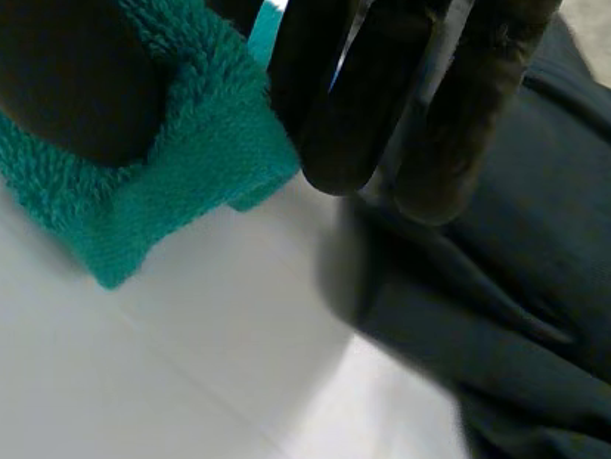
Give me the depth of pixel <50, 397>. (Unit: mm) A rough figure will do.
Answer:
104
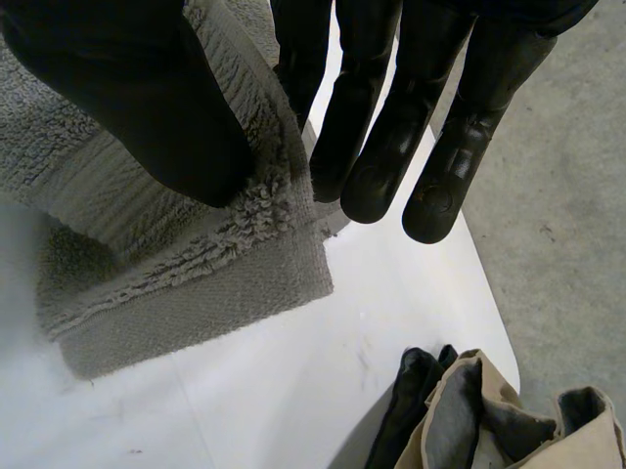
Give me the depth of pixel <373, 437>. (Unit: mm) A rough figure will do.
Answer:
314
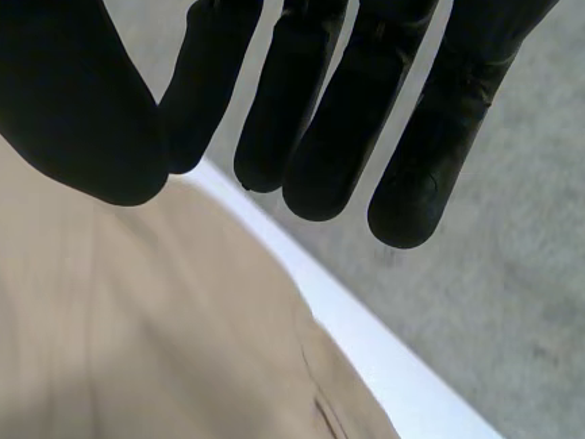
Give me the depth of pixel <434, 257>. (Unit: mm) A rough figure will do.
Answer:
676
